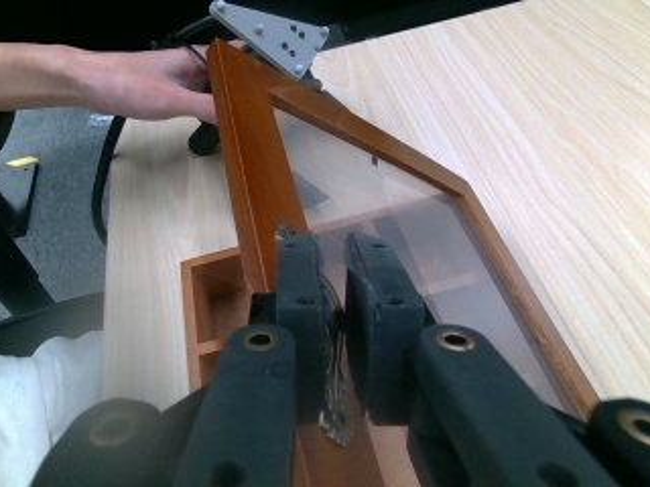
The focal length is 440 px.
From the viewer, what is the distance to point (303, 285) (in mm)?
84

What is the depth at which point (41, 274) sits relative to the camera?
1.162m

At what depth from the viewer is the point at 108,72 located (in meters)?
0.301

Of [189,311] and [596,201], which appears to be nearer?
[189,311]

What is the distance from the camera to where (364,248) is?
10.2 centimetres

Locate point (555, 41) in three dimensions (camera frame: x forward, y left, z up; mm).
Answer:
(470, -236, 208)

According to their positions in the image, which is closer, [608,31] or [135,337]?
[135,337]

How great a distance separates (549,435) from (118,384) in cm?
31.2

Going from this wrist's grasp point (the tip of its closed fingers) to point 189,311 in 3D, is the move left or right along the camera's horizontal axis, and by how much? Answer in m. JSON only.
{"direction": "left", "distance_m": 0.086}

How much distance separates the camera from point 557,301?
0.314 m

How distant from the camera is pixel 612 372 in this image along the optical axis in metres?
0.286

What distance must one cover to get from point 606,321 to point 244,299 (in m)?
0.244

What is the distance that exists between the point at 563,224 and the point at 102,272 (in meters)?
1.123

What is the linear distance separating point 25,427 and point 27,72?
28.1cm

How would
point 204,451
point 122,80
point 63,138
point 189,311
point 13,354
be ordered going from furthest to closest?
point 63,138 > point 13,354 > point 122,80 > point 189,311 > point 204,451

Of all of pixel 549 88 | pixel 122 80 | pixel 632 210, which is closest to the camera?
pixel 122 80

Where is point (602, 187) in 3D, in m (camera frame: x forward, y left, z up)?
(0.364, -0.218, 0.044)

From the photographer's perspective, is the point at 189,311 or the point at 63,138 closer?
the point at 189,311

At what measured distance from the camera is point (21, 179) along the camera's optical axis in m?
1.356

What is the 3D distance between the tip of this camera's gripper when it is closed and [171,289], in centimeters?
26.2

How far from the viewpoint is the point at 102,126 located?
58.73 inches

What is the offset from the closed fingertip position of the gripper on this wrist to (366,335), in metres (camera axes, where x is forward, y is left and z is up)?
(-0.029, -0.008, -0.009)

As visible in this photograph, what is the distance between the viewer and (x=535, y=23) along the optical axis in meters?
0.491

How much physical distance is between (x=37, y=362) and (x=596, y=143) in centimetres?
53.8

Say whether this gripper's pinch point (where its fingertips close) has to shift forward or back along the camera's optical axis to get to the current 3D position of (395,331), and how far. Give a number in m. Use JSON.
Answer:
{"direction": "back", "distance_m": 0.033}

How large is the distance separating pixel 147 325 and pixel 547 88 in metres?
0.418

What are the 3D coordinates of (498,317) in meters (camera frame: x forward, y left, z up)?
(0.268, -0.102, -0.044)
